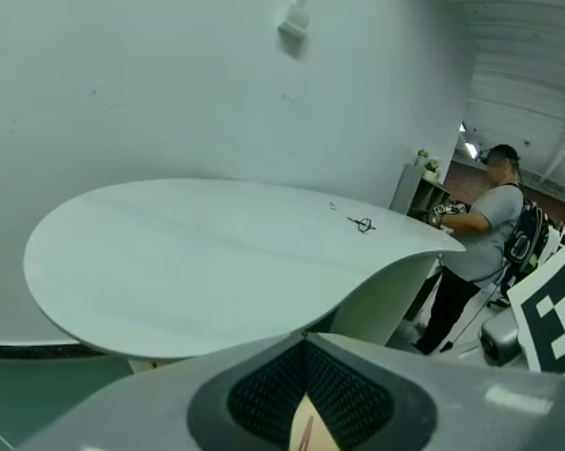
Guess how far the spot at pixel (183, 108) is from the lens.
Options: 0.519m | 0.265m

0.519m

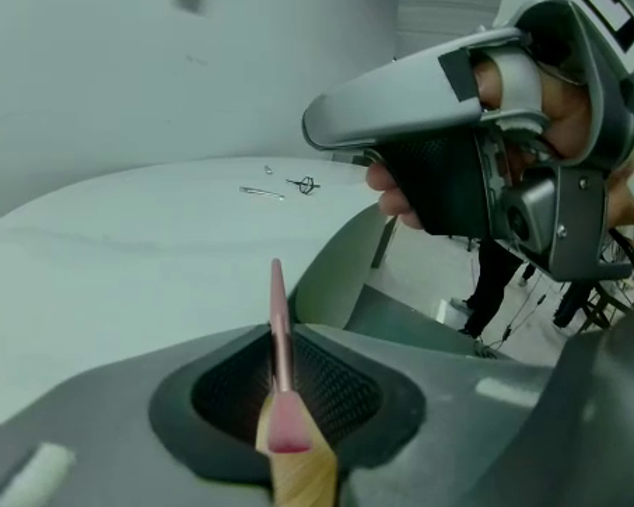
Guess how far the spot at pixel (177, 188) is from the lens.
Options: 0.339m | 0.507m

0.339m

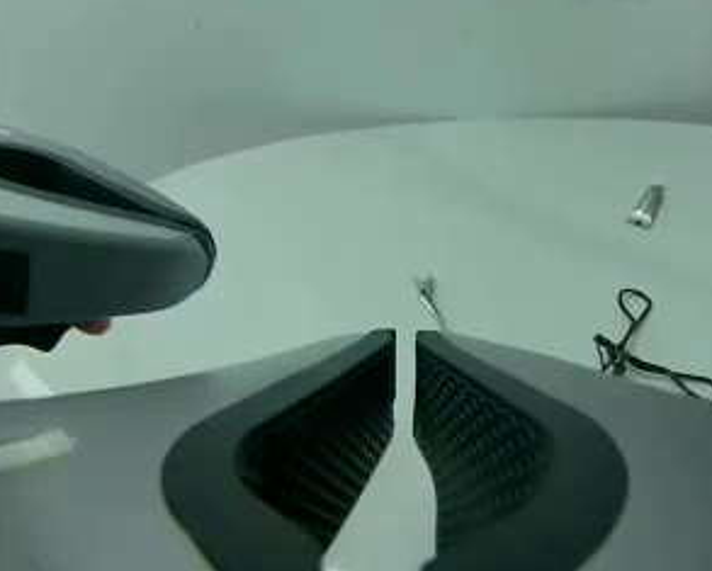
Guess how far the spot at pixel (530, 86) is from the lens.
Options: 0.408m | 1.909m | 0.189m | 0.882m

0.408m

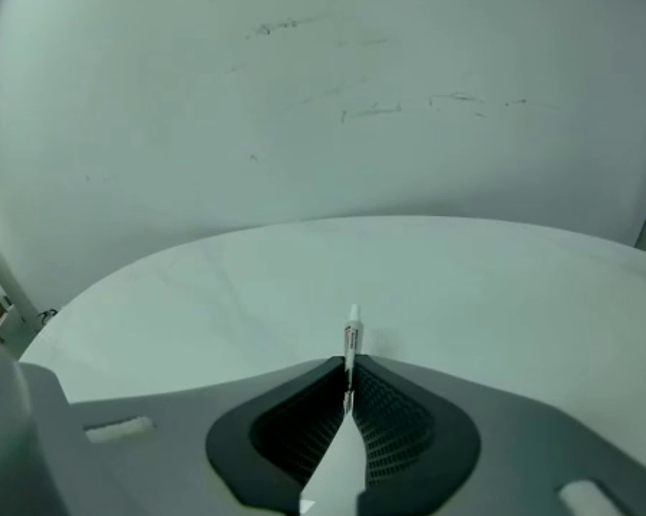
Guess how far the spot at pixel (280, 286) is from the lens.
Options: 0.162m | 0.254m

0.254m

